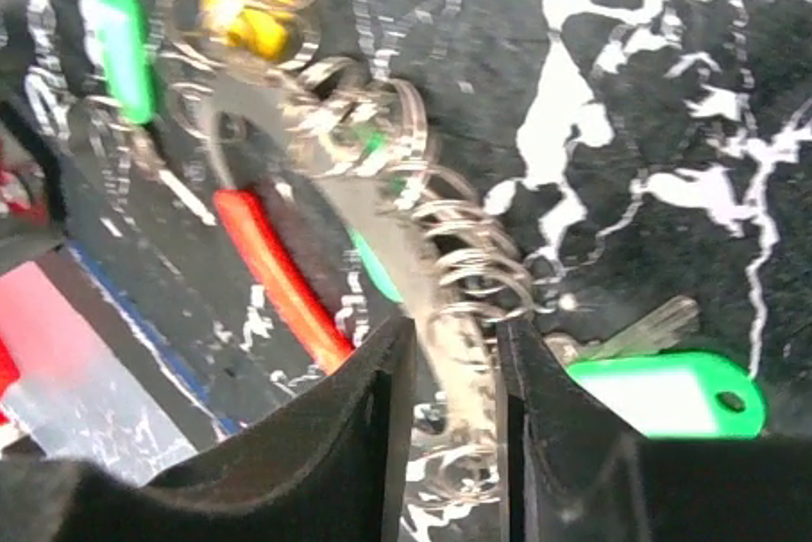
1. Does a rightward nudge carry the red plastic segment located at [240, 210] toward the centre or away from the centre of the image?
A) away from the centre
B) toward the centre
B) toward the centre
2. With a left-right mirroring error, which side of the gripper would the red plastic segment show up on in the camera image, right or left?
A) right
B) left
A) right
